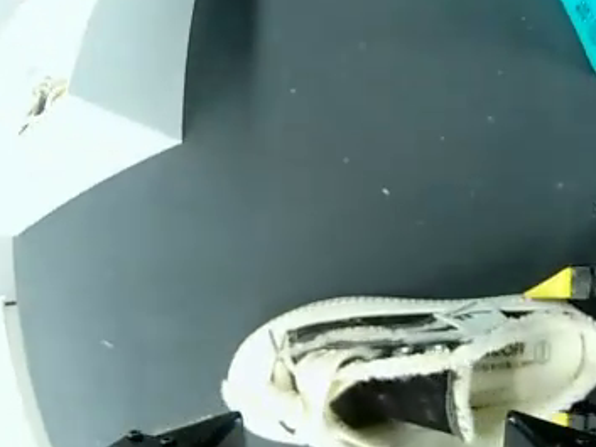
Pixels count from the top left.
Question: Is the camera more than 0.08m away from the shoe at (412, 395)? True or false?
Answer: True.

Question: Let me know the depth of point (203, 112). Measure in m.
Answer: 0.322

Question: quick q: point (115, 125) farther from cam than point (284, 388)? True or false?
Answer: True.

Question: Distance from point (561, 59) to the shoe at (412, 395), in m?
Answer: 0.291

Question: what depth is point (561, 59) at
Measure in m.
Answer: 0.220

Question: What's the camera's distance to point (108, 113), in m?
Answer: 0.237

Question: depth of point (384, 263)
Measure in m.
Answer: 0.250

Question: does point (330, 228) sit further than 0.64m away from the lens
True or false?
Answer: False.

